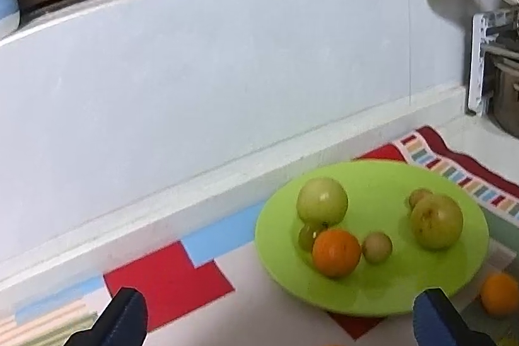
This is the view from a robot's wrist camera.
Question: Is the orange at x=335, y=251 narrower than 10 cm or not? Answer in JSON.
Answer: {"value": true}

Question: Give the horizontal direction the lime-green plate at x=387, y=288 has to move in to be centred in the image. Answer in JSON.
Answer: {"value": "left"}

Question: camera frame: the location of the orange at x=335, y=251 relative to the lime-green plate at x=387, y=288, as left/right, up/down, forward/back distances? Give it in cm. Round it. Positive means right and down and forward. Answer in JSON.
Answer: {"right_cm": -4, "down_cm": -3, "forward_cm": 1}

